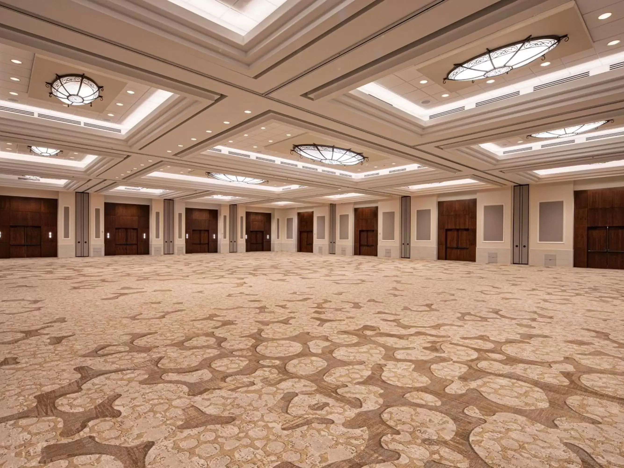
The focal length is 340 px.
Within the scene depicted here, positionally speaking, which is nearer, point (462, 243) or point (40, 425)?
point (40, 425)

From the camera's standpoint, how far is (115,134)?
32.0ft

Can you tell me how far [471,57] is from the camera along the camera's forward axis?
5.68m

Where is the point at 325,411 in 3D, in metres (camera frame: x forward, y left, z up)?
(2.27, -0.09, -1.17)

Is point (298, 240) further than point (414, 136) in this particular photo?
Yes

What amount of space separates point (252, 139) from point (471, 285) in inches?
290

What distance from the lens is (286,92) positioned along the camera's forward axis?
624 centimetres

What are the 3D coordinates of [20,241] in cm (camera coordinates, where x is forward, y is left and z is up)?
(1831, 1509, -39)

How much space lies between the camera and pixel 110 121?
367 inches

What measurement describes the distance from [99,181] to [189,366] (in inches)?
620

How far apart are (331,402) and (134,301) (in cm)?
479

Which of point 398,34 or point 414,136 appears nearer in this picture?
point 398,34

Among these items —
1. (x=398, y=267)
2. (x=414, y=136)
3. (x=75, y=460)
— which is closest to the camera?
(x=75, y=460)

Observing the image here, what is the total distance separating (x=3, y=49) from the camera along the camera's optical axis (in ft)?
18.5

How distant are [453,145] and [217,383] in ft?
28.5

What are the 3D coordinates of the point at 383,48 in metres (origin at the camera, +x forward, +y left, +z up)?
(4.69, -0.98, 2.53)

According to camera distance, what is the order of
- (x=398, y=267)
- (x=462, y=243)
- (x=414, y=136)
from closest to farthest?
(x=414, y=136) < (x=398, y=267) < (x=462, y=243)

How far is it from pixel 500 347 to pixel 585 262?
1389 centimetres

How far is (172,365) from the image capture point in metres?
3.09

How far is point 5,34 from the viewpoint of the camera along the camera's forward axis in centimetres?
451

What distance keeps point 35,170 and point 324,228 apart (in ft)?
53.5

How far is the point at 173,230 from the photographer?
2243 cm

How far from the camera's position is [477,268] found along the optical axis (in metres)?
12.7
